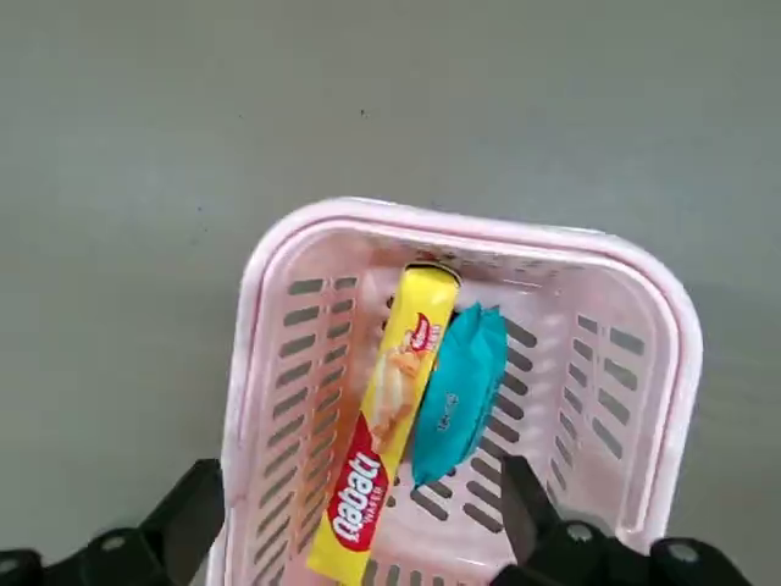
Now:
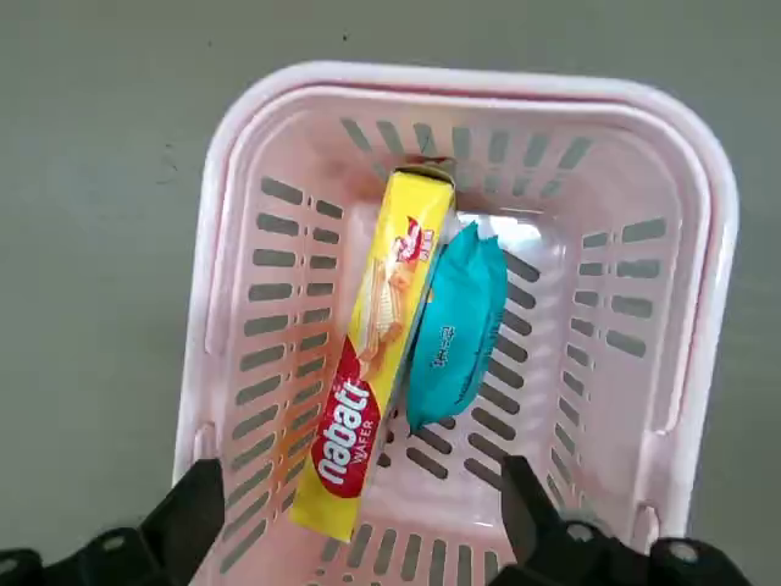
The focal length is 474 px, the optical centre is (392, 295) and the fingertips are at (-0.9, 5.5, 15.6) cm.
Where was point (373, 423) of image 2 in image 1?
[382, 489]
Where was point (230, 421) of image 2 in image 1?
[258, 494]
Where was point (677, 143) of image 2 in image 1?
[653, 295]
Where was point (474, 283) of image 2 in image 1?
[476, 360]
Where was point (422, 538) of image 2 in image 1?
[423, 575]
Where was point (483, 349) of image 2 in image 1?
[483, 416]
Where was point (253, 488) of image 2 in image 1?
[275, 541]
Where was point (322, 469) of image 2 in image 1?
[337, 525]
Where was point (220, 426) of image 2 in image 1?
[250, 500]
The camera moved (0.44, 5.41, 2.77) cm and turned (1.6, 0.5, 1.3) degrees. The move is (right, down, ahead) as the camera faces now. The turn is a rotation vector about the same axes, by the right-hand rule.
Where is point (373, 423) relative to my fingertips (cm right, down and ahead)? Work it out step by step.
Match in image 1: (382, 489)
Lens distortion: small
Without the rotation = (382, 489) rotated by (-1.6, -0.5, -1.3) degrees = (382, 505)
Shift in y = 505 − 423 = 82 px
Pixels from centre = 505 − 295 = 210 px
Depth = (focal length × move down − pixels from centre × move ahead) ÷ shift = (474 × 5.41 − 210 × 2.77) ÷ 82 = (2564.34 − 581.7) ÷ 82 = 1982.64 ÷ 82 = 24.2 cm
Right of the camera = (x − centre x) × depth ÷ focal length = (373 − 392) × 24.2 ÷ 474 = -1.0 cm
Down from the camera = (y − centre y) × depth ÷ focal length = (423 − 295) × 24.2 ÷ 474 = 6.5 cm
Offset = (right, down, depth) − fingertips = (-1.0, 6.5, 24.2) − (-0.9, 5.5, 15.6) = (-0.1, 1.0, 8.6) cm
Is that point where the fingertips would close? no
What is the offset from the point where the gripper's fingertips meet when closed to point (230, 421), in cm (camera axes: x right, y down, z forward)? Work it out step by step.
Match in image 1: (258, 494)
Lens distortion: small
Without the rotation = (258, 494) rotated by (-1.6, -0.5, -1.3) degrees = (257, 513)
Shift in y = 513 − 421 = 92 px
Pixels from centre = 513 − 295 = 218 px
Depth = (focal length × move down − pixels from centre × move ahead) ÷ shift = (474 × 5.41 − 218 × 2.77) ÷ 92 = (2564.34 − 603.86) ÷ 92 = 1960.48 ÷ 92 = 21.3 cm
Right of the camera = (x − centre x) × depth ÷ focal length = (230 − 392) × 21.3 ÷ 474 = -7.3 cm
Down from the camera = (y − centre y) × depth ÷ focal length = (421 − 295) × 21.3 ÷ 474 = 5.7 cm
Offset = (right, down, depth) − fingertips = (-7.3, 5.7, 21.3) − (-0.9, 5.5, 15.6) = (-6.4, 0.2, 5.7) cm
Is that point where the fingertips would close? no
